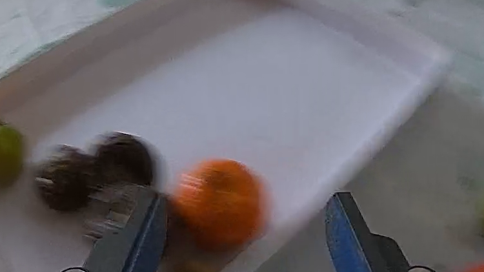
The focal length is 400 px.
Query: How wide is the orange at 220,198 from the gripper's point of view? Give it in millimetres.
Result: ~38 millimetres.
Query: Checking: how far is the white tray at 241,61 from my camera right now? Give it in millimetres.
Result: ~278 millimetres.
